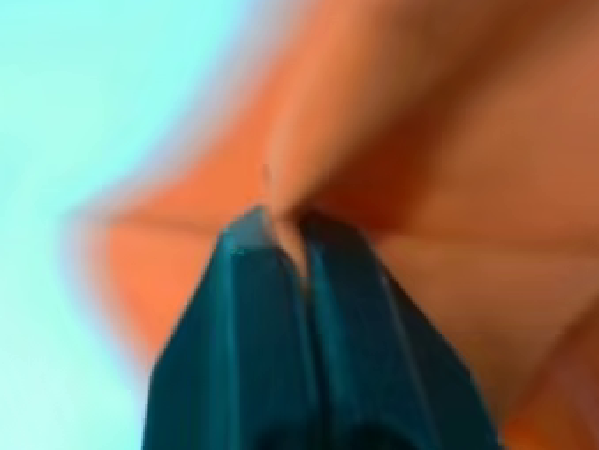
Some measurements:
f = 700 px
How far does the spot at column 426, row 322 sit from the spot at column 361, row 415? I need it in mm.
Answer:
14
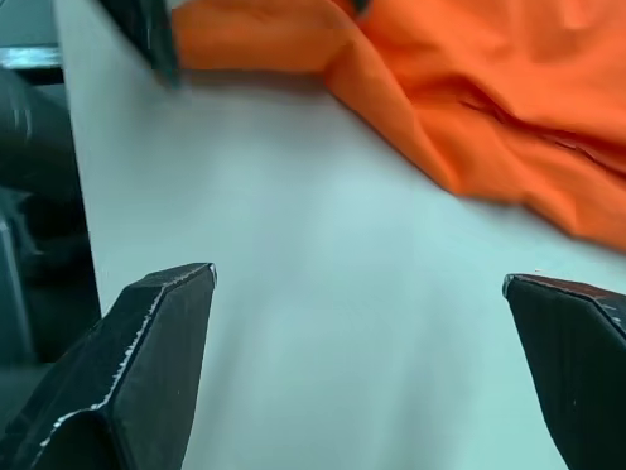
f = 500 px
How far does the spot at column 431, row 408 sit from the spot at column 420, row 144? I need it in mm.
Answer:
102
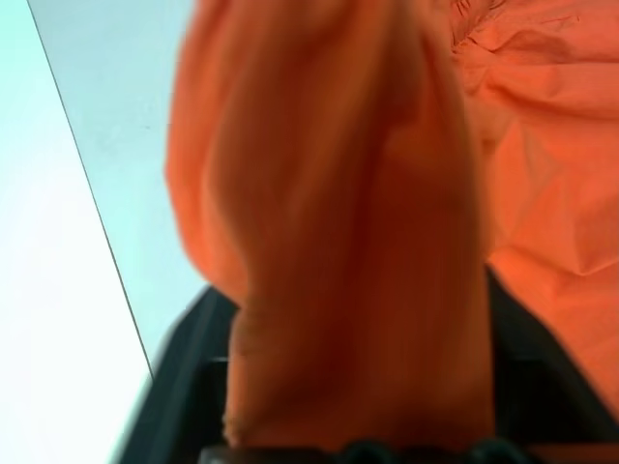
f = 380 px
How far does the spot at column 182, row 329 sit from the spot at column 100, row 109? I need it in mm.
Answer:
356
